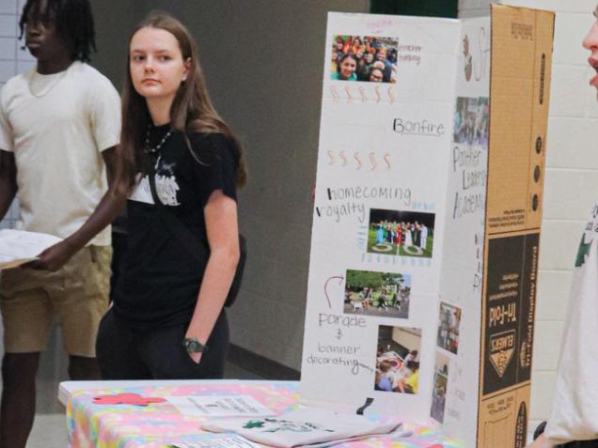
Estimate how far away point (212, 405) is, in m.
4.035
